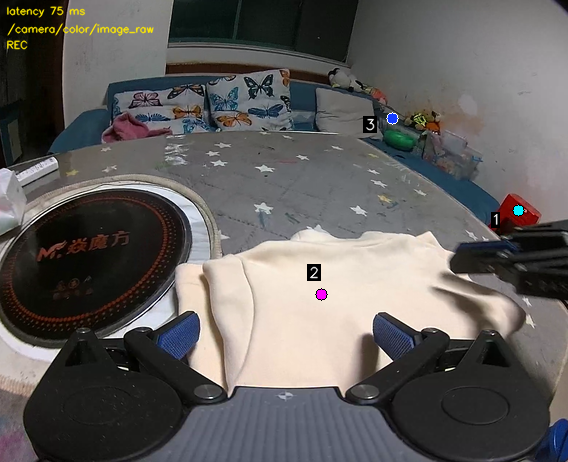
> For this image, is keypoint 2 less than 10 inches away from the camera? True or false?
True
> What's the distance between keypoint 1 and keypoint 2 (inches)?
Estimated: 69.0 inches.
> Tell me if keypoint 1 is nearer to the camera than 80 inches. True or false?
True
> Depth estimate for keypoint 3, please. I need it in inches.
Roughly 85.7 inches.
